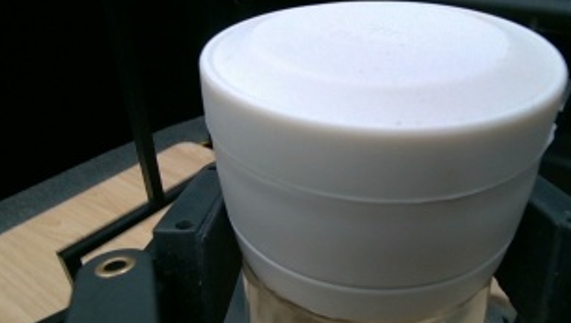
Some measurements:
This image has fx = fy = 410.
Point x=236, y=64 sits 2.5in from the camera.
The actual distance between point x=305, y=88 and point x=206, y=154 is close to 22.3in.
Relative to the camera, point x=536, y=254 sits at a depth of 2.8in.
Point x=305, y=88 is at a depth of 2.2in.
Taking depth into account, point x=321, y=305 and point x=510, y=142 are 1.5in apart.
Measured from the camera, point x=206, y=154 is 24.0in away.
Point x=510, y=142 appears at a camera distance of 2.0in.
